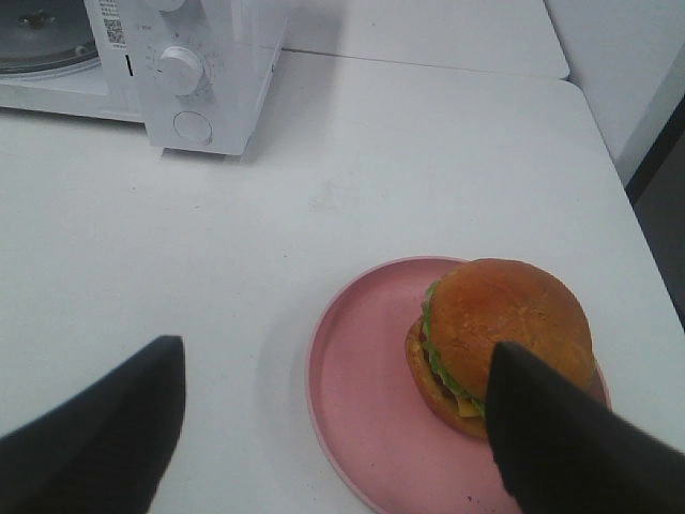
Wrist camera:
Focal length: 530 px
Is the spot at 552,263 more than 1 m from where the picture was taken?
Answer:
Nope.
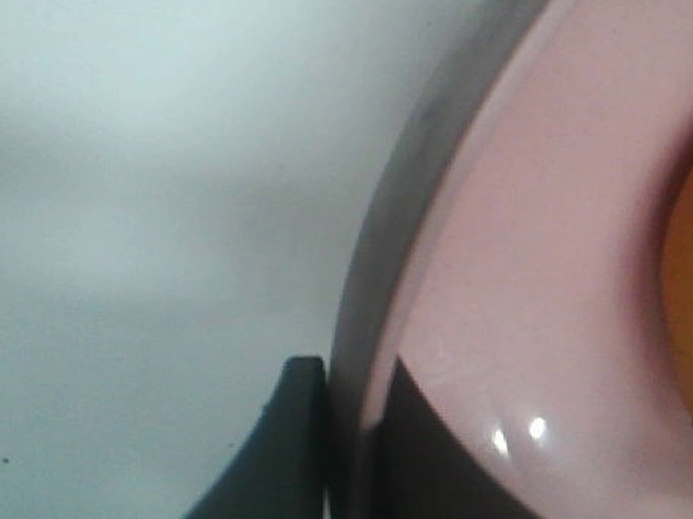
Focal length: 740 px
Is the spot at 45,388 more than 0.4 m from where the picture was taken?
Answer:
Nope.
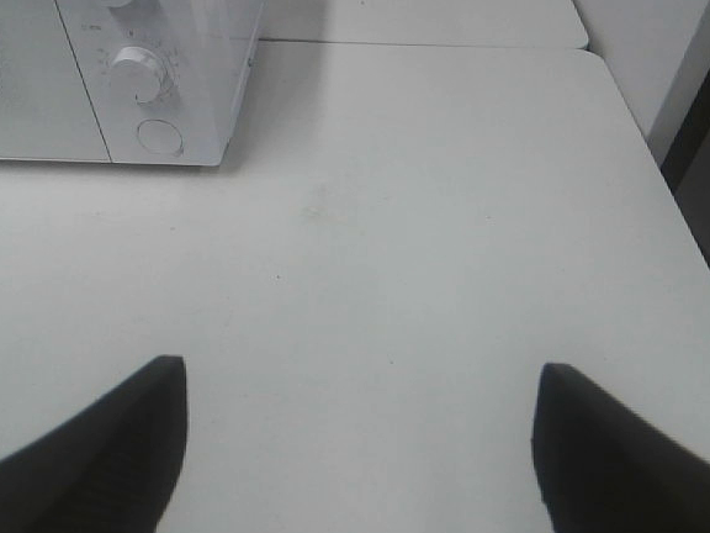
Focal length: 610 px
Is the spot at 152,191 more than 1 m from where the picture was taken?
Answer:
Nope.
